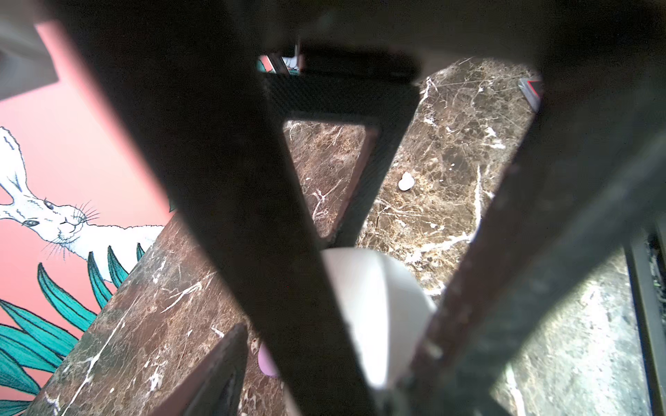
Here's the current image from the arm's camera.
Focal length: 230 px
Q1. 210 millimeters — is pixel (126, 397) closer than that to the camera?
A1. No

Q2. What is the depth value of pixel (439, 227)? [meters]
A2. 0.286 meters

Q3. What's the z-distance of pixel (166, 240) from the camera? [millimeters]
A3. 501 millimeters

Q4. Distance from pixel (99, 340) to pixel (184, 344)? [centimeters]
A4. 21.0 centimeters

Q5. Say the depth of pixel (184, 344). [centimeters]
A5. 33.8 centimeters

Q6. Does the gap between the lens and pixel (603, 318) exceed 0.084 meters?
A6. Yes

